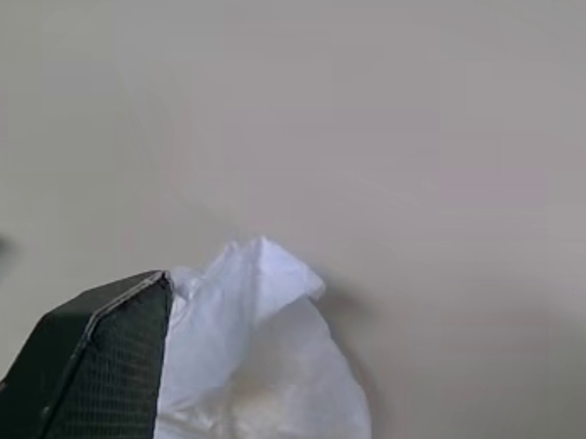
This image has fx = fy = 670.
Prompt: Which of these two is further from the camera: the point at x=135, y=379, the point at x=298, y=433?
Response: point at x=298, y=433

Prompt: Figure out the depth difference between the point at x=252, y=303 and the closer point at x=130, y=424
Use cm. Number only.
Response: 6.9

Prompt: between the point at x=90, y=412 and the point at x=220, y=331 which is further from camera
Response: point at x=220, y=331

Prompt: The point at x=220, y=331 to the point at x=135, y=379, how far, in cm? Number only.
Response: 6.4

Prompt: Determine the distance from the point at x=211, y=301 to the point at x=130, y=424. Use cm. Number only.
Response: 6.7

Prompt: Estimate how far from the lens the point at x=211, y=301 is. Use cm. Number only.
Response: 14.7

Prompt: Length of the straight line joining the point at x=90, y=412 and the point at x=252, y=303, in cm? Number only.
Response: 8.1

